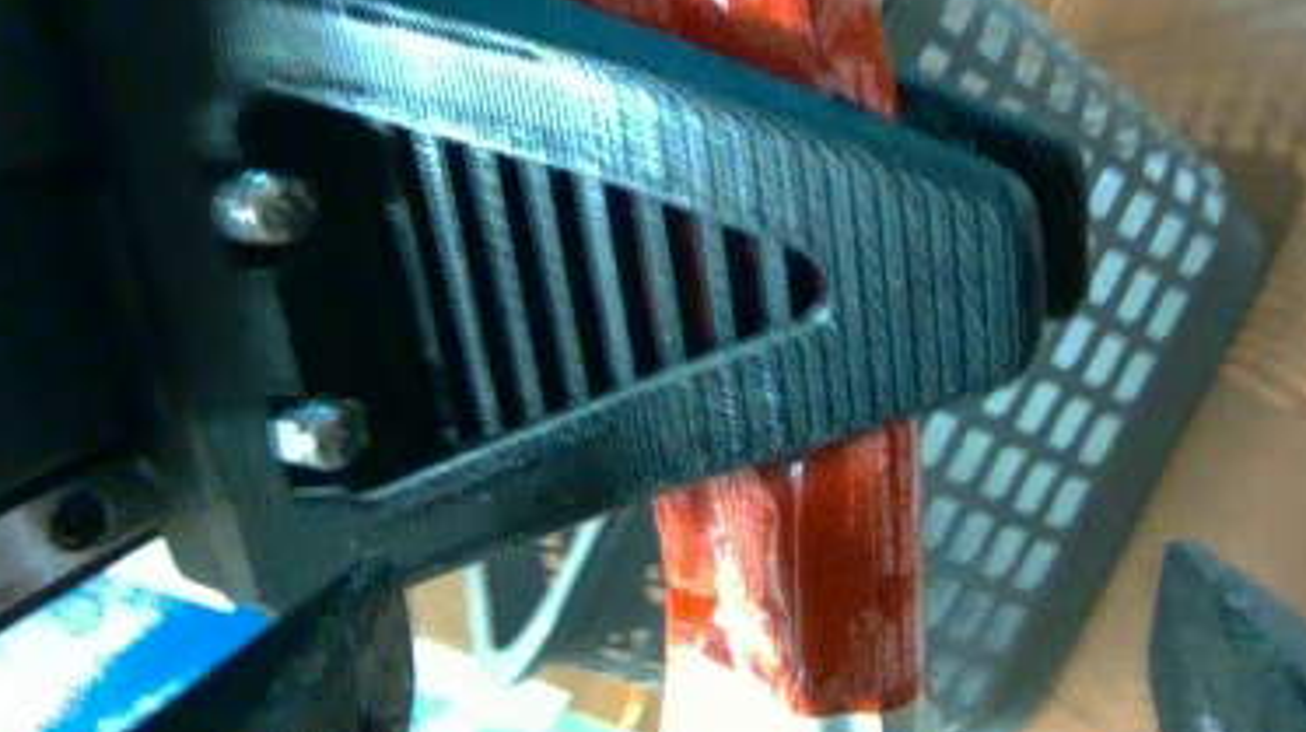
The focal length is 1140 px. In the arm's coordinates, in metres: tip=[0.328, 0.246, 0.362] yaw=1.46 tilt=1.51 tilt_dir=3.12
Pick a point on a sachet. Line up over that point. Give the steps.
Sachet: pixel (793, 562)
Going straight down, the gripper lands at: (836, 683)
Offset right in the picture: about 0.004 m
Offset up in the picture: about 0.007 m
Picture right, in the arm's axes = (cos(yaw), sin(yaw)) = (cos(1.46), sin(1.46)) = (0.111, 0.994)
Picture up, in the arm's axes = (-sin(yaw), cos(yaw)) = (-0.994, 0.111)
Move = offset right * picture right + offset up * picture up = 0.004 * (0.111, 0.994) + 0.007 * (-0.994, 0.111) = (-0.007, 0.005) m
New position = tip + move = (0.328, 0.246) + (-0.007, 0.005) = (0.321, 0.251) m
Distance to move = sqrt((-0.007)^2 + 0.005^2) = 0.009 m
Lined up already (within 0.02 m)? 0.009 < 0.02, so yes
